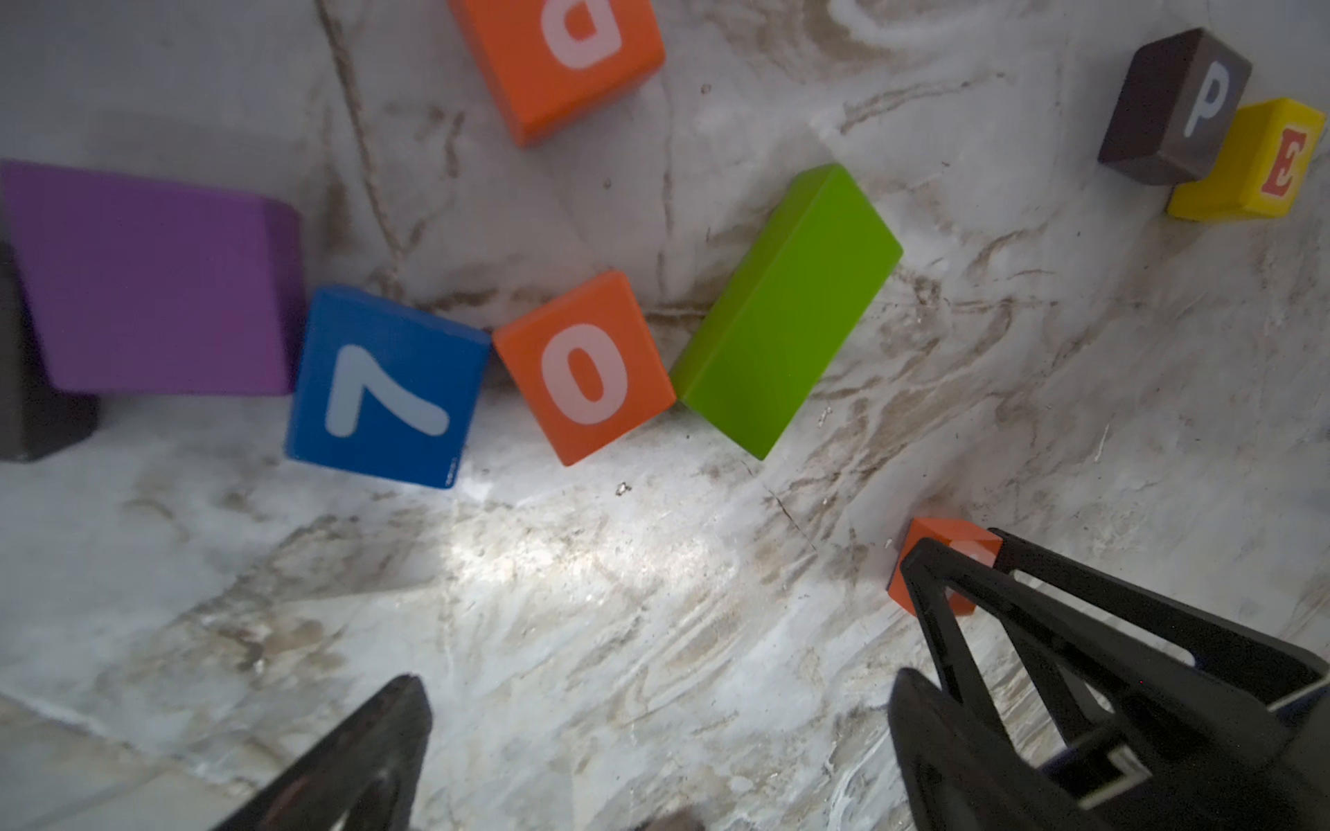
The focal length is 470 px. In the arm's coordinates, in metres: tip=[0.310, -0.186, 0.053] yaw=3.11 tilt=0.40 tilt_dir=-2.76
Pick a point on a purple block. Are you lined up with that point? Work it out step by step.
Purple block: at (151, 281)
Spot straight below the gripper: (605, 576)
Gap right in the image: about -0.072 m
Gap up in the image: about 0.076 m
Image right, in the arm's axes = (cos(yaw), sin(yaw)) = (cos(3.11), sin(3.11)) = (-1.000, 0.032)
Image up, in the arm's axes = (-sin(yaw), cos(yaw)) = (-0.032, -1.000)
Move = gap right * image right + gap up * image up = -0.072 * (-1.000, 0.032) + 0.076 * (-0.032, -1.000) = (0.070, -0.078) m
New position = tip + move = (0.310, -0.186) + (0.070, -0.078) = (0.380, -0.264) m
Length of the move = sqrt(0.070^2 + (-0.078)^2) = 0.105 m
Lined up (within 0.02 m)? 0.105 >= 0.02, so no
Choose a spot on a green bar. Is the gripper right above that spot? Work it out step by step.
Green bar: at (784, 310)
Spot straight below the gripper: (605, 576)
Gap right in the image: about 0.040 m
Gap up in the image: about 0.068 m
Image right, in the arm's axes = (cos(yaw), sin(yaw)) = (cos(3.11), sin(3.11)) = (-1.000, 0.032)
Image up, in the arm's axes = (-sin(yaw), cos(yaw)) = (-0.032, -1.000)
Move = gap right * image right + gap up * image up = 0.040 * (-1.000, 0.032) + 0.068 * (-0.032, -1.000) = (-0.042, -0.067) m
New position = tip + move = (0.310, -0.186) + (-0.042, -0.067) = (0.268, -0.253) m
Length of the move = sqrt((-0.042)^2 + (-0.067)^2) = 0.079 m
Lined up (within 0.02 m)? 0.079 >= 0.02, so no
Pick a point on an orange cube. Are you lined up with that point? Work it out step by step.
Orange cube: at (568, 58)
Spot straight below the gripper: (605, 576)
Gap right in the image: about -0.007 m
Gap up in the image: about 0.109 m
Image right, in the arm's axes = (cos(yaw), sin(yaw)) = (cos(3.11), sin(3.11)) = (-1.000, 0.032)
Image up, in the arm's axes = (-sin(yaw), cos(yaw)) = (-0.032, -1.000)
Move = gap right * image right + gap up * image up = -0.007 * (-1.000, 0.032) + 0.109 * (-0.032, -1.000) = (0.004, -0.109) m
New position = tip + move = (0.310, -0.186) + (0.004, -0.109) = (0.314, -0.295) m
Length of the move = sqrt(0.004^2 + (-0.109)^2) = 0.109 m
Lined up (within 0.02 m)? 0.109 >= 0.02, so no
